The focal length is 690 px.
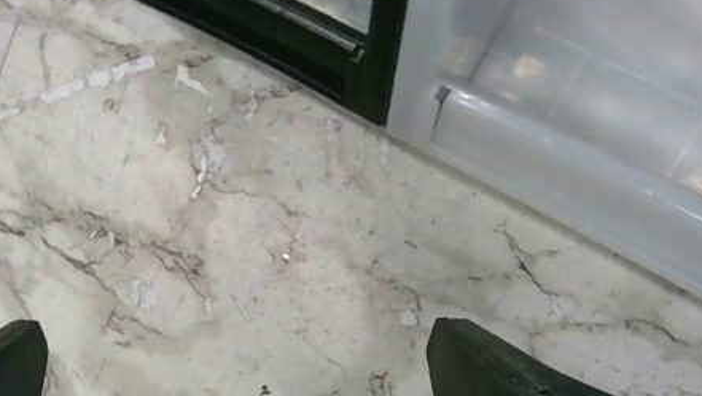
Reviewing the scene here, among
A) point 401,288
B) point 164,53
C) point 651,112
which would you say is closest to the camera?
point 651,112

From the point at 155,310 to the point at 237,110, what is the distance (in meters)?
0.092

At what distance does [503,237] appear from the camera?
0.800 feet

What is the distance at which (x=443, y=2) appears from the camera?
0.179 meters

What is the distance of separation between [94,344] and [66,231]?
5.3 cm

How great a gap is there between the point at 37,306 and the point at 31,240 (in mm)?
31

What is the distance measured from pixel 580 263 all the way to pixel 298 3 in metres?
0.125

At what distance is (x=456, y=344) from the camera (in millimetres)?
134

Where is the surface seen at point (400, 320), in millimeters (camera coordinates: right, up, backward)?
(17, -45, -254)

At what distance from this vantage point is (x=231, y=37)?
238 mm

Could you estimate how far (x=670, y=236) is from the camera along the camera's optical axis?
0.193 m

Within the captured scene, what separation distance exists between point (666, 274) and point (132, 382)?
210mm

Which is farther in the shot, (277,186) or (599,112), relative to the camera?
(277,186)

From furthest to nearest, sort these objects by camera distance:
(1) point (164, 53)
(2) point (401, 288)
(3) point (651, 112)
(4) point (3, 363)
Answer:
(1) point (164, 53)
(2) point (401, 288)
(3) point (651, 112)
(4) point (3, 363)

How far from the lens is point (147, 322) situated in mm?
286

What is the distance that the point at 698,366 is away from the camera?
0.741 feet

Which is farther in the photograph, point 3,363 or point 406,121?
point 406,121

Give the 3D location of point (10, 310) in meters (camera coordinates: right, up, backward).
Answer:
(-0.162, -0.053, -0.309)

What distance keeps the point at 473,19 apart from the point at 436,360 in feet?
0.337

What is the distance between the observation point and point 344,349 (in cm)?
26.0

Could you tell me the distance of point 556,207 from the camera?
20.7cm

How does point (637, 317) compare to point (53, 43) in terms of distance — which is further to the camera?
point (53, 43)

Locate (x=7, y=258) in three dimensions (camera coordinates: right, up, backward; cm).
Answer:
(-16.4, -2.8, -31.0)
